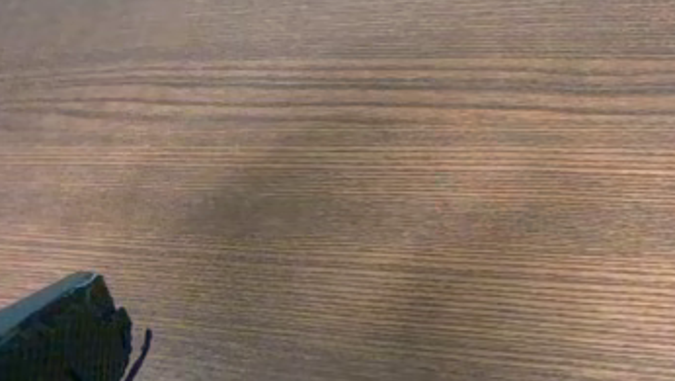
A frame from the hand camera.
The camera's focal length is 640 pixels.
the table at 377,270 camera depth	25.1 centimeters
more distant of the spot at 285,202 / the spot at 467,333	the spot at 285,202
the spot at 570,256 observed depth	22.6 centimeters
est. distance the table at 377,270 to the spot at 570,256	7.5 centimeters
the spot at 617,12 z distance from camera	28.7 centimeters
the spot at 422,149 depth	27.8 centimeters
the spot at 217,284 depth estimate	27.4 centimeters
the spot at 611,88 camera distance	26.2 centimeters
